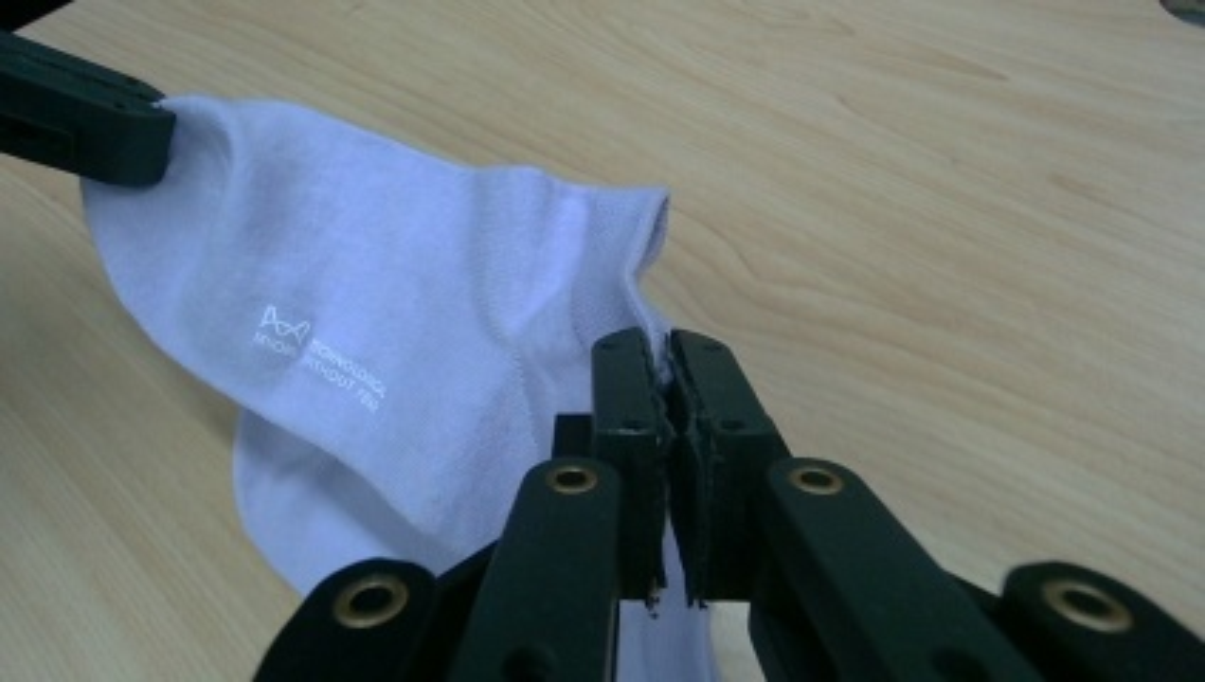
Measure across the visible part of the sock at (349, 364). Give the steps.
Real size ≈ 12.9 cm
Edges: (298, 589), (400, 146)
Size in the image = sqrt((400 - 298)^2 + (589 - 146)^2) = 455 px
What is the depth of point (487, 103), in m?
0.291
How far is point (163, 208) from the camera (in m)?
0.170
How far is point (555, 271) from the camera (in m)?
0.123
